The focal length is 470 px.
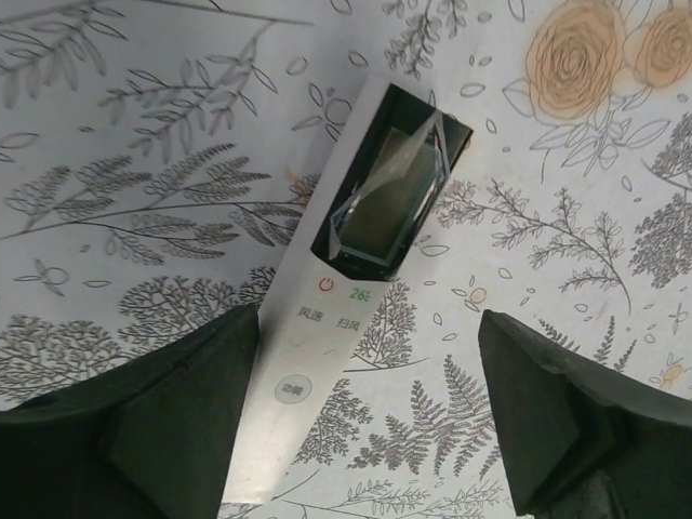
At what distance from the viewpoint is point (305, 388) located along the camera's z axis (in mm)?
150

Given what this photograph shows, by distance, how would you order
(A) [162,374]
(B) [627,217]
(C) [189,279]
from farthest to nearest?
(B) [627,217] > (C) [189,279] > (A) [162,374]

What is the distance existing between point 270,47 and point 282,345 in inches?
3.34

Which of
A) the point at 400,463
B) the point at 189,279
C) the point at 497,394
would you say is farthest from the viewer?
the point at 400,463

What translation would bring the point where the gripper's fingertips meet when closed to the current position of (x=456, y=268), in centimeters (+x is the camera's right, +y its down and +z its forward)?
(3.6, -1.7, 3.0)

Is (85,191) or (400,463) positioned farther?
(400,463)

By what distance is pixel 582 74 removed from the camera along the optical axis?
0.514 ft

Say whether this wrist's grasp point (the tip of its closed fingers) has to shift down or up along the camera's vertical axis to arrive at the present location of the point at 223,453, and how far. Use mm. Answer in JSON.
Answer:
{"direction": "down", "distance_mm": 30}

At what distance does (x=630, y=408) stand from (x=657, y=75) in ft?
0.494

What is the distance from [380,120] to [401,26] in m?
0.038

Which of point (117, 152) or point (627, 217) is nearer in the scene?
point (117, 152)

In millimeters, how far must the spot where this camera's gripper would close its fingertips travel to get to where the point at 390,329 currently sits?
37

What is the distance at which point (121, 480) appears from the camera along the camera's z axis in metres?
0.072

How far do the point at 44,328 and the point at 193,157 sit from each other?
7.1cm

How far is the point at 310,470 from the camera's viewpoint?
207 millimetres

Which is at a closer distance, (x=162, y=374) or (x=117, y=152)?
(x=162, y=374)

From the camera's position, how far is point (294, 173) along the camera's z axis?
0.482ft

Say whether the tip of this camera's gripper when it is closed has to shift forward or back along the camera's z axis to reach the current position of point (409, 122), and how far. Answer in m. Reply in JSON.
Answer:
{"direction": "back", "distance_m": 0.030}

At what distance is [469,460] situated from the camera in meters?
0.236

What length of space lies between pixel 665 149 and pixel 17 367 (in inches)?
9.78

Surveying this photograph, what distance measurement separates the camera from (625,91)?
6.46 inches

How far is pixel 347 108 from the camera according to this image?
142 millimetres

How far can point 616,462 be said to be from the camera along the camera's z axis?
0.216ft

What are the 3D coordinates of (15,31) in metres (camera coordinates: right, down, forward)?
(-0.078, -0.054, 0.115)

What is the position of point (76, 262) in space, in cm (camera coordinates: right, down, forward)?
(-8.0, 0.1, 14.2)

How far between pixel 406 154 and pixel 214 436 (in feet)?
0.281

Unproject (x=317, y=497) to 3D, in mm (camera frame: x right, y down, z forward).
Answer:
(-13, 112, 217)
